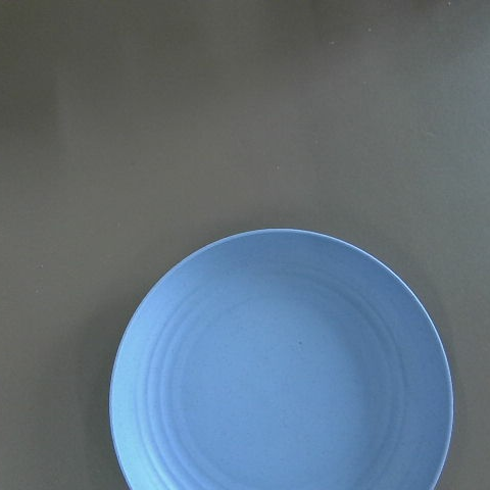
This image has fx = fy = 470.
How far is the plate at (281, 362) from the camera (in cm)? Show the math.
Actual span ≈ 22.0 cm
Edges: (115, 359), (446, 359)
Span in the image = 446 - 115 = 331 px
Distance from the camera = focal length · actual span / span in the image = 470 · 22.0 / 331 = 31.2 cm
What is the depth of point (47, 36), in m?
0.362
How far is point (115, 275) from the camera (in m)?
0.344
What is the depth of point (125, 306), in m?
0.342
